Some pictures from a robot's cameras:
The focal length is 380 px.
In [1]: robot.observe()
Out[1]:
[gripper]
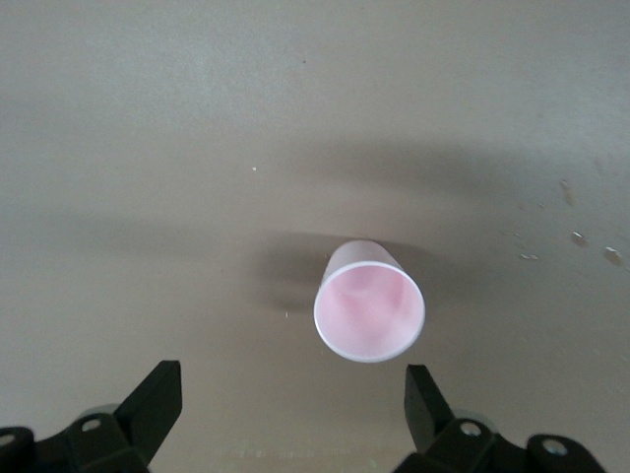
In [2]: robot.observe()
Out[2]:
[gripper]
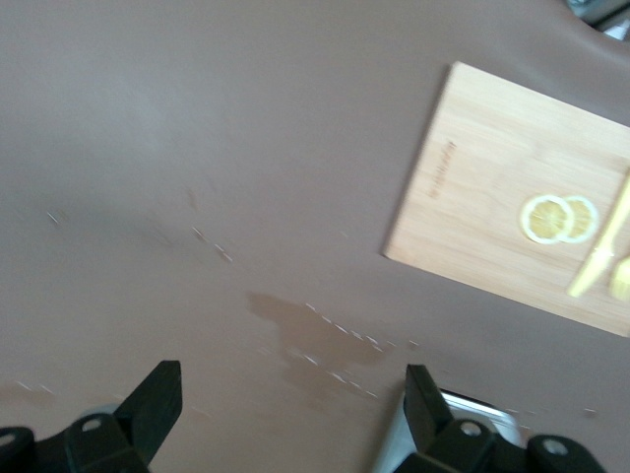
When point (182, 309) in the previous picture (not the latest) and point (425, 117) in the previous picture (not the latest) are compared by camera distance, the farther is point (182, 309) in the previous picture (not the latest).
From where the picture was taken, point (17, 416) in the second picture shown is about 48 cm away.
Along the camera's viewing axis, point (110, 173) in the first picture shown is 32 cm out.
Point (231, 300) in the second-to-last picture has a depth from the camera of 36 cm.
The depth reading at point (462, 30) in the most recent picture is 44 cm.
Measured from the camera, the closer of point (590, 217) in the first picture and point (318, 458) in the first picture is point (590, 217) in the first picture.
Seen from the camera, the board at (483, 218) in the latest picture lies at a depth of 46 cm.
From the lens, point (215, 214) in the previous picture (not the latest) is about 33 cm away.
